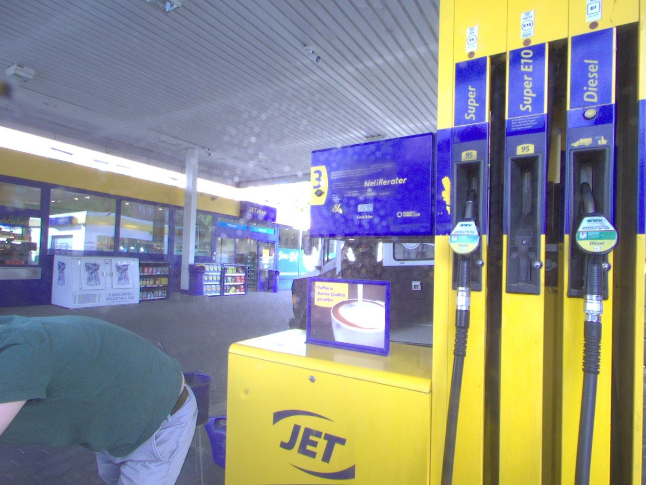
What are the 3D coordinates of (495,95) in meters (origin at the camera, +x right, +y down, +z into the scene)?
(0.55, -0.45, 1.30)

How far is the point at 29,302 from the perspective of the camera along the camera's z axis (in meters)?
9.09

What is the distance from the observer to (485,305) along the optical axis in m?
4.94

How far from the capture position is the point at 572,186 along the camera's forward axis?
1.21 m

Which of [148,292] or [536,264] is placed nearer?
[536,264]

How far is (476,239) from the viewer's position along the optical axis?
3.94 feet

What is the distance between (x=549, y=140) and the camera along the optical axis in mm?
1166

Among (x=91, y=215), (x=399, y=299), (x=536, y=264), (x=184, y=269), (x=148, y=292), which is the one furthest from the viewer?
(x=91, y=215)

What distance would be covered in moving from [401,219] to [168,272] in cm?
1174

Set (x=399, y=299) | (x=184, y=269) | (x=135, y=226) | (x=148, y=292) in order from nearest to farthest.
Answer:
(x=399, y=299) < (x=148, y=292) < (x=184, y=269) < (x=135, y=226)

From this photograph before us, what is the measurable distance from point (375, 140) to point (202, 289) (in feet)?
37.7

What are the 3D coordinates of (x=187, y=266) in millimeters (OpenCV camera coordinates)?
(-4275, 730, 12218)

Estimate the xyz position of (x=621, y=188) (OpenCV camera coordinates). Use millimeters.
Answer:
(867, -151, 1204)

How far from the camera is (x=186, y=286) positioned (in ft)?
39.9

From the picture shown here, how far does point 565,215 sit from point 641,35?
1.58ft

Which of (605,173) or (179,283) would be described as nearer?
(605,173)

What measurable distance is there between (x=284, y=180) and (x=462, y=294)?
474 inches

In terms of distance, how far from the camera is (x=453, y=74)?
119cm

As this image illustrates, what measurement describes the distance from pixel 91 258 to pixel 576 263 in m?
10.6

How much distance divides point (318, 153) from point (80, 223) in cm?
1592

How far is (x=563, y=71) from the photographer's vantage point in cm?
109

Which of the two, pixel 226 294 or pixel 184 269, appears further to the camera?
pixel 226 294

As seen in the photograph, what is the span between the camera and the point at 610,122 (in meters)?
1.06
